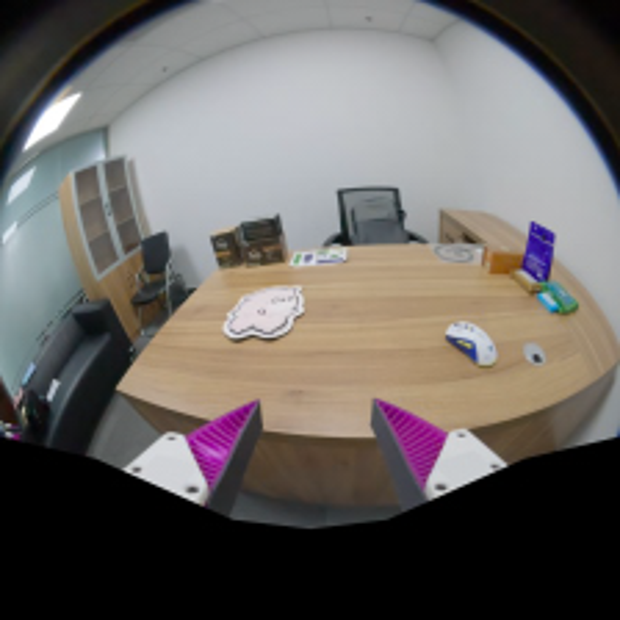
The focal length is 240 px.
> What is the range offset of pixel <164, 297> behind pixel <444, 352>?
189.4 cm behind.
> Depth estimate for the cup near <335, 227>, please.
This photo doesn't show any cup.
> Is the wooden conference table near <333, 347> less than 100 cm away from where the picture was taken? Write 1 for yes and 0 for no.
1
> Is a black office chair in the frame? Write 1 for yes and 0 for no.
1
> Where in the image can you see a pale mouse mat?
<264, 314>
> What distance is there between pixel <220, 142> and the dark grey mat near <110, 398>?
This photo doesn't show any dark grey mat.
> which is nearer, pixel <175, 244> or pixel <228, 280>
pixel <228, 280>
